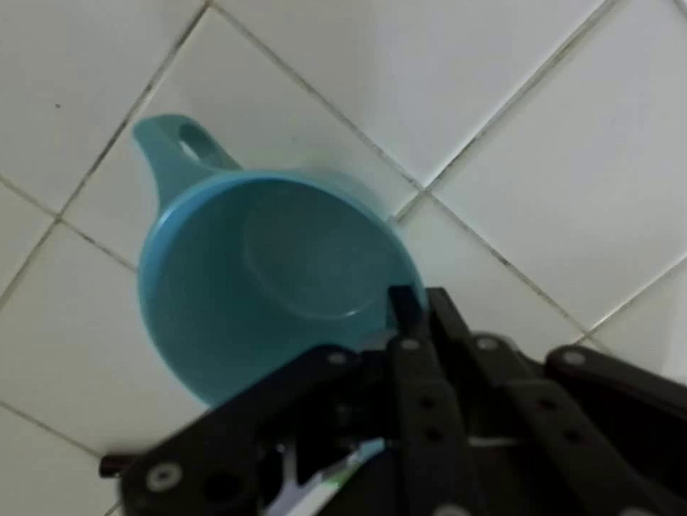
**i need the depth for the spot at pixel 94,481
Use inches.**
11.2

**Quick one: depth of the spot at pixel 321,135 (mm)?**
208

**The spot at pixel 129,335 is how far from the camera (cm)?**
24.4

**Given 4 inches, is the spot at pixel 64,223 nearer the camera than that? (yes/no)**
No.

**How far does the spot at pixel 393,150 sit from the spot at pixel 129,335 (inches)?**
5.9

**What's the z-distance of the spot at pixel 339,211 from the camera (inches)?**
8.3

